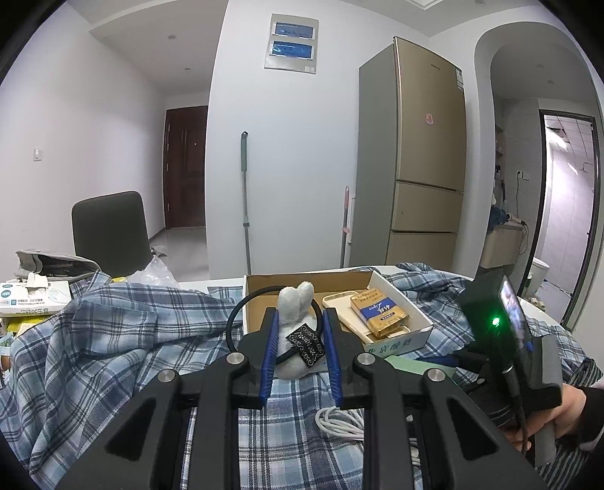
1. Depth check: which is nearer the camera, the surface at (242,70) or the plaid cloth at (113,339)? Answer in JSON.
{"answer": "plaid cloth at (113,339)"}
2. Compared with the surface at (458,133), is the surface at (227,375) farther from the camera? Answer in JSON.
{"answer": false}
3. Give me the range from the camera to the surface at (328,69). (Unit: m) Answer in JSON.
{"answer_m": 1.149}
